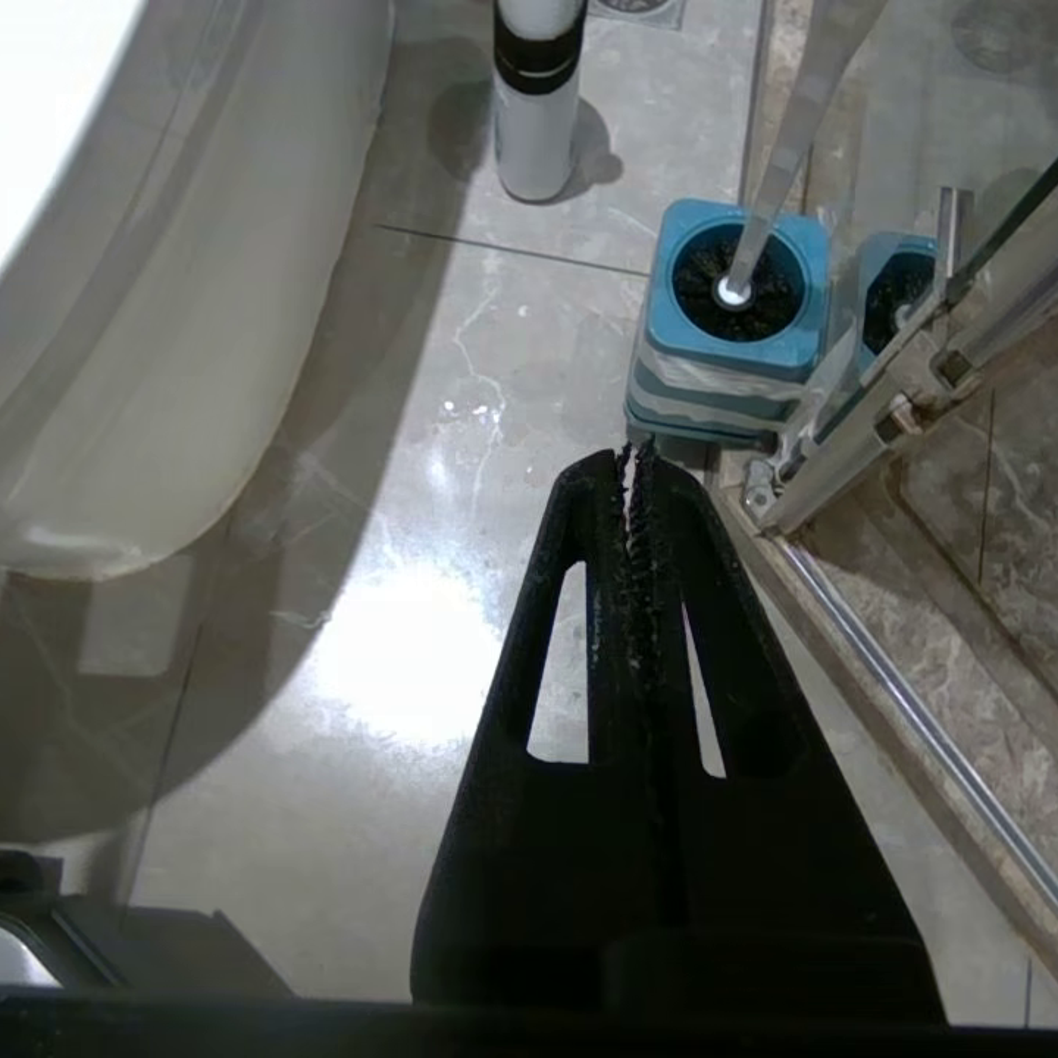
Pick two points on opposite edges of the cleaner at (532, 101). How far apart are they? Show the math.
True size ≈ 5.6 cm
Edge pixels: (495, 101), (578, 101)
Size in the image = 578 - 495 = 83 px
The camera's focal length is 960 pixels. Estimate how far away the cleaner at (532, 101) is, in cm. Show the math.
Depth = focal length × true size / size in the image = 960 × 5.6 / 83 = 64.8 cm
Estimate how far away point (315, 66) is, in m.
0.61
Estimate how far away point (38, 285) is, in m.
0.33
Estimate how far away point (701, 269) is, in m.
0.57
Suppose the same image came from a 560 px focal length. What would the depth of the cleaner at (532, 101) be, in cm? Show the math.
Depth = focal length × true size / size in the image = 560 × 5.6 / 83 = 37.8 cm
